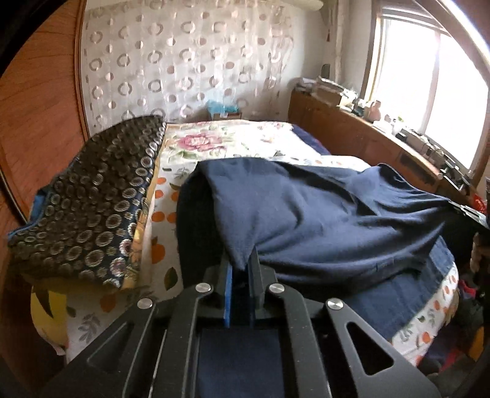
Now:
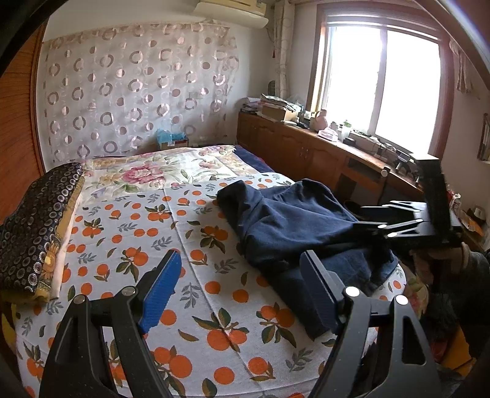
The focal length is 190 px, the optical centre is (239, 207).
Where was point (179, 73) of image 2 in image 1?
[234, 46]
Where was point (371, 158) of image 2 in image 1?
[421, 157]
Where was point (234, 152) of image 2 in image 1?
[292, 130]
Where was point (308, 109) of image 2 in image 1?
[362, 98]
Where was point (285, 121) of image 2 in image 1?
[341, 106]
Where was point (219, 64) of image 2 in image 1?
[274, 41]
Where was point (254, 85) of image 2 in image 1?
[308, 66]
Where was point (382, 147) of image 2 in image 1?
[431, 149]
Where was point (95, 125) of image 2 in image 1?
[143, 92]
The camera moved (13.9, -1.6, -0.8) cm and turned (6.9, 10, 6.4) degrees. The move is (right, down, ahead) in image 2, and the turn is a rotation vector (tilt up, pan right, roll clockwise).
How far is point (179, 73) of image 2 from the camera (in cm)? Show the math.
In image 1: (234, 46)
Lens distortion: too large to triangulate
Depth ≈ 151.9 cm
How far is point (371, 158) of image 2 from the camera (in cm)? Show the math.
In image 1: (421, 157)
Lens distortion: too large to triangulate
Depth ≈ 120.7 cm
